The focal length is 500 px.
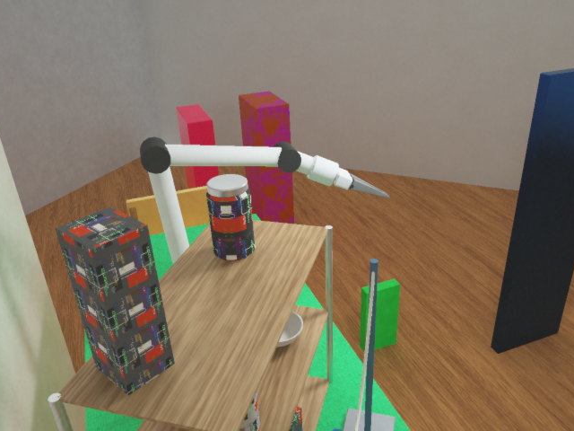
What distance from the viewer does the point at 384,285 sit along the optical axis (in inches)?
91.14

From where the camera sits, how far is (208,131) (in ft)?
8.93

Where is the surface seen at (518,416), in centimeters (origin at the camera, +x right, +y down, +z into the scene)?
(96.3, 83.3, 206.7)

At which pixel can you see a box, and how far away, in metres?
(117,295), 0.557 metres

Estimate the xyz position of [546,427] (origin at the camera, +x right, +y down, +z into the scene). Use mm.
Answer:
(1050, 858, 2009)

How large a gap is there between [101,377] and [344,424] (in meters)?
0.56

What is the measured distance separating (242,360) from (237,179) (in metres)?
0.31

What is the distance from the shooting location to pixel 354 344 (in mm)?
2500

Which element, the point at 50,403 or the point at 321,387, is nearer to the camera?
the point at 50,403

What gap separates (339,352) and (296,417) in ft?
0.93

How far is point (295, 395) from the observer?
0.85m

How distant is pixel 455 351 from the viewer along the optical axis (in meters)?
2.42

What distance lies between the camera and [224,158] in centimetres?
117.0

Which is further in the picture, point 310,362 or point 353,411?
point 353,411

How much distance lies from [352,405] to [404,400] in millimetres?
1220

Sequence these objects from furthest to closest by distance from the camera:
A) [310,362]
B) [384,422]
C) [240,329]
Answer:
[384,422] > [310,362] > [240,329]

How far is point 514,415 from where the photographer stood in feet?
6.80

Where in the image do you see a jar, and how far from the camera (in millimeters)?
[230,216], 825 millimeters

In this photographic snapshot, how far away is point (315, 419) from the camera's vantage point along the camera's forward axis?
41.12 inches
